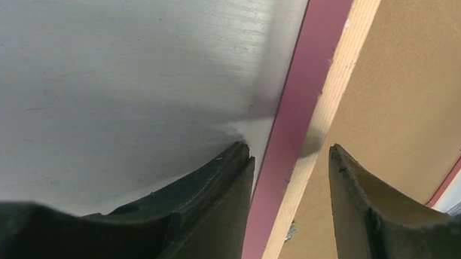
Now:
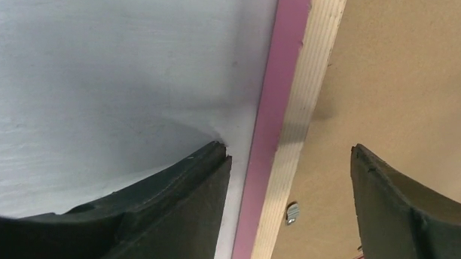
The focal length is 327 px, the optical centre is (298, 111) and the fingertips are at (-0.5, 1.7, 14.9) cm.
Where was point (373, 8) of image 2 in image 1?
[374, 52]
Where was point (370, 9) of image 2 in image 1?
[371, 53]
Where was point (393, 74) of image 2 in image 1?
[383, 103]
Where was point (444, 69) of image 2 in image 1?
[421, 94]
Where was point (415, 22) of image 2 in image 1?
[404, 59]
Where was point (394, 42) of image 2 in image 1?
[386, 77]
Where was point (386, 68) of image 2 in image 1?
[377, 98]
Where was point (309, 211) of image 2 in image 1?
[303, 227]
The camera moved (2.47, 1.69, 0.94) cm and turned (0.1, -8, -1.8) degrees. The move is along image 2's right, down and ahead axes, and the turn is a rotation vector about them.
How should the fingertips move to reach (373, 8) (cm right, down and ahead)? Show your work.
Same point in image 1: (374, 52)
Lens distortion: small
With the camera's turn undone = (374, 52) rotated by (-0.1, 8, 1.8) degrees = (426, 53)
Shift in x = 426 - 373 = 53 px
Pixels from centre = 426 - 298 = 128 px
Depth = (focal length * move right - pixels from centre * move ahead) / shift = (327 * 2.47 - 128 * 0.94) / 53 = (807.69 - 120.32) / 53 = 687.37 / 53 = 13.0 cm
Right of the camera = (x - centre x) * depth / focal length = (373 - 298) * 13.0 / 327 = 3.0 cm
Down from the camera = (y - centre y) * depth / focal length = (8 - 111) * 13.0 / 327 = -4.1 cm
From the fingertips = (right, down, depth) - fingertips = (3.0, -4.1, 13.0) - (-0.5, 1.7, 14.9) = (3.5, -5.8, -1.9) cm
Would closing now pinch that exact spot? no
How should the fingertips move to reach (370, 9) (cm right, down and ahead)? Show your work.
Same point in image 1: (371, 53)
Lens distortion: small
With the camera's turn undone = (371, 53) rotated by (-0.1, 8, 1.8) degrees = (423, 54)
Shift in x = 423 - 370 = 53 px
Pixels from centre = 423 - 298 = 125 px
Depth = (focal length * move right - pixels from centre * move ahead) / shift = (327 * 2.47 - 125 * 0.94) / 53 = (807.69 - 117.5) / 53 = 690.19 / 53 = 13.0 cm
Right of the camera = (x - centre x) * depth / focal length = (370 - 298) * 13.0 / 327 = 2.9 cm
Down from the camera = (y - centre y) * depth / focal length = (9 - 111) * 13.0 / 327 = -4.1 cm
From the fingertips = (right, down, depth) - fingertips = (2.9, -4.1, 13.0) - (-0.5, 1.7, 14.9) = (3.4, -5.8, -1.9) cm
Would closing now pinch that exact spot? no
